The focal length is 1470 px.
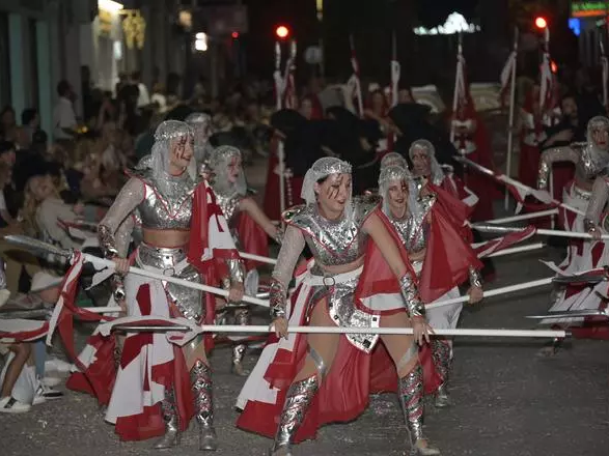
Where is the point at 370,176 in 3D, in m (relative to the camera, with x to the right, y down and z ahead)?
(0.60, -0.46, 13.29)

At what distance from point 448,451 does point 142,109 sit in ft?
52.5

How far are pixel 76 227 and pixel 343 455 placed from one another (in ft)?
14.0

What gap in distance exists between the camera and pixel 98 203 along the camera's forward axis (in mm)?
14177

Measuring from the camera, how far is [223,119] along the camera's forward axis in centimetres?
2822

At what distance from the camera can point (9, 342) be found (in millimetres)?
9387

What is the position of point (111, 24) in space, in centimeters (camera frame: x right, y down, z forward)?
(-416, -440, 3178)

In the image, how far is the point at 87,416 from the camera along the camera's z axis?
30.8ft

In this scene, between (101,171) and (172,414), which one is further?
(101,171)

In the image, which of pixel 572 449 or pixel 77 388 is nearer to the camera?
pixel 572 449

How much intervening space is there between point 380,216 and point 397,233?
762mm

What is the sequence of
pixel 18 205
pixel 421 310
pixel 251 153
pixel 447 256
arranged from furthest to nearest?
pixel 251 153 → pixel 18 205 → pixel 447 256 → pixel 421 310

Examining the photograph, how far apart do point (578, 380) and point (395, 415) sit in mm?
1509

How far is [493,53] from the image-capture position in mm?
41175

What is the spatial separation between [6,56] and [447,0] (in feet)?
63.7

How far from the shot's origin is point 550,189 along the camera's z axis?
17.5 m

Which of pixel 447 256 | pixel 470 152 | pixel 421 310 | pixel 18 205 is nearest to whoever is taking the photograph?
pixel 421 310

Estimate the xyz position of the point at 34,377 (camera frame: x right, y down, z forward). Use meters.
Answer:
(-1.78, 0.99, 9.74)

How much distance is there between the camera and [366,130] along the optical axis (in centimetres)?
1547

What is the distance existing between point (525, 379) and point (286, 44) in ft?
115

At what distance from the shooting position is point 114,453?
8.37 meters

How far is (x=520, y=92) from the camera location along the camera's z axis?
25.4 m

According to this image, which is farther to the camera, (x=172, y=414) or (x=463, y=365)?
(x=463, y=365)
